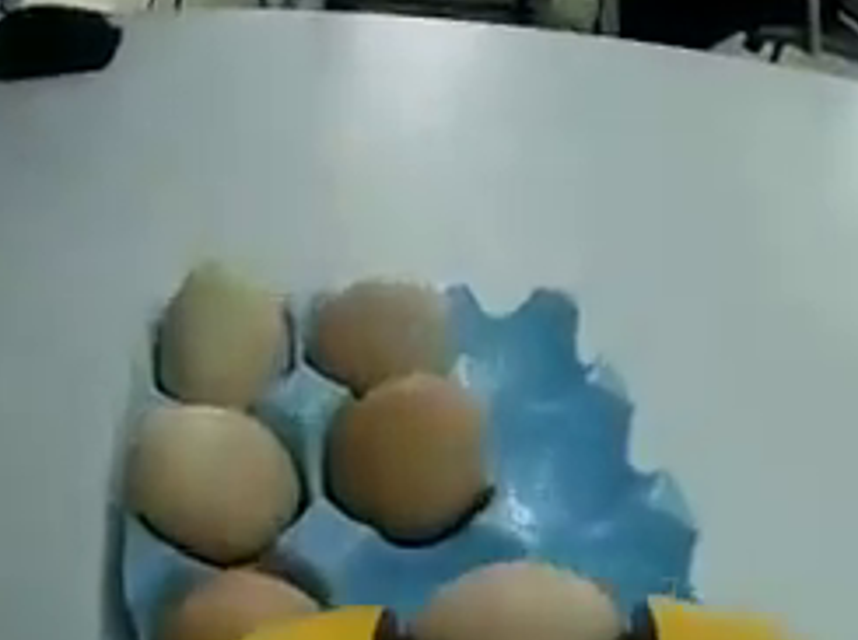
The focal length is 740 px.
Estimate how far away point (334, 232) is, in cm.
30.6
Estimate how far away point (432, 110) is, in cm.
41.3
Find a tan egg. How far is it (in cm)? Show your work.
Pixel: (411, 477)
Edges: (407, 375), (407, 543)
Size in pixels = 543 − 375 = 168 px
Real size ≈ 4.1 cm
Distance = focal length × real size ÷ size in pixels = 740 × 4.1 ÷ 168 = 18.1 cm
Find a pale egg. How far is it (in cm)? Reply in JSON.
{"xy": [215, 487], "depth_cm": 15.2}
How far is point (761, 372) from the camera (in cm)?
29.1
